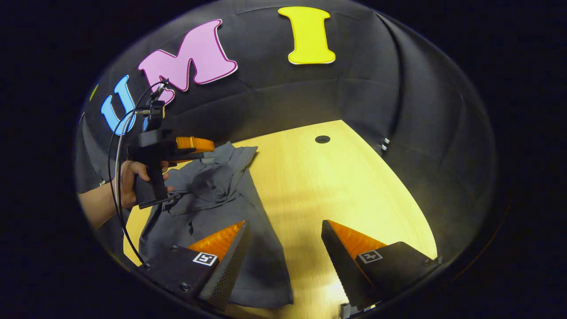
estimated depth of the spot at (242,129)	22.2 in.
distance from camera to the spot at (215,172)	17.0 in.
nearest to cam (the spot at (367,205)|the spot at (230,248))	The spot at (230,248).
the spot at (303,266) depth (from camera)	7.4 in.
